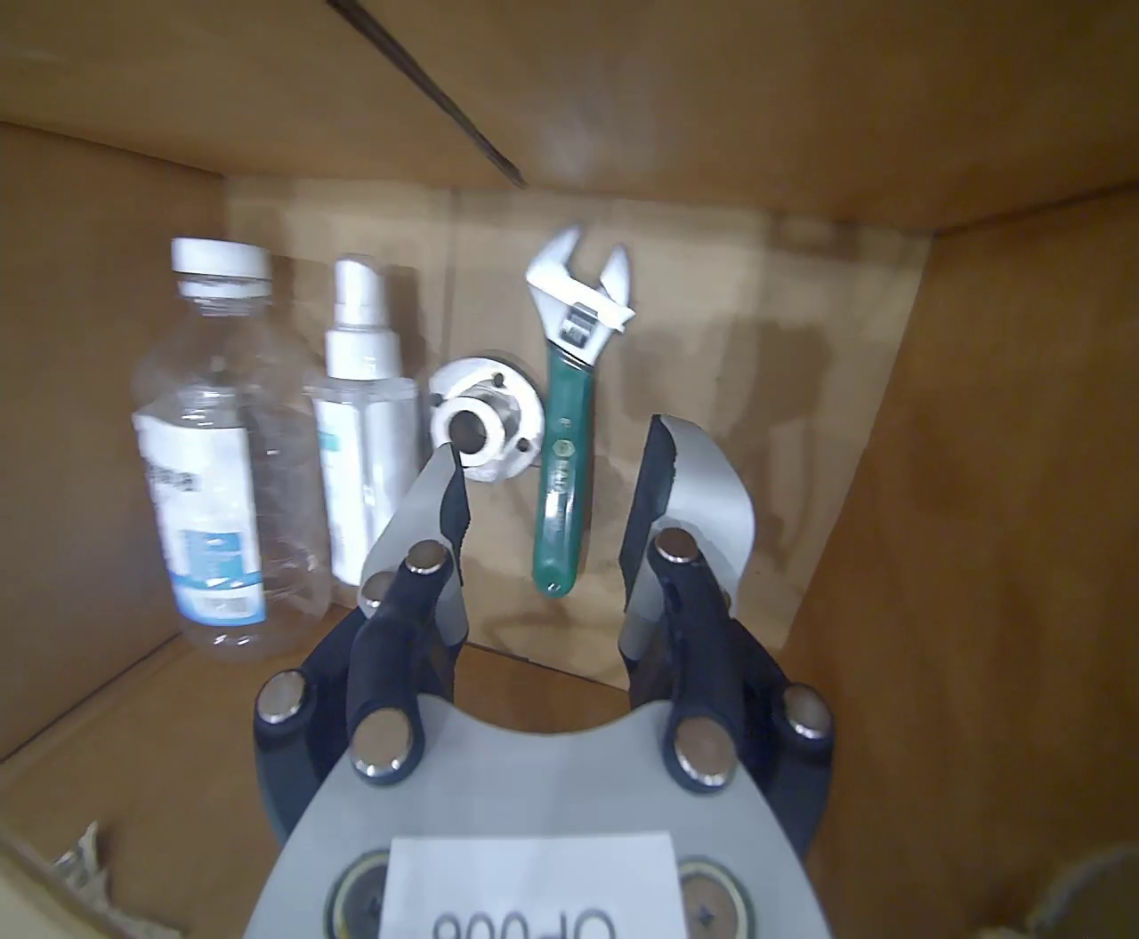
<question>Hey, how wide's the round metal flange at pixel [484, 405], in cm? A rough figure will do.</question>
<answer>approx. 5 centimetres</answer>
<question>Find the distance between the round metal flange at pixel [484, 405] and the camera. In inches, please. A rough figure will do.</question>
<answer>approx. 7 inches</answer>
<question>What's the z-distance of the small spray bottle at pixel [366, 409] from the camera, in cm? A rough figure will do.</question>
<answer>approx. 16 centimetres</answer>
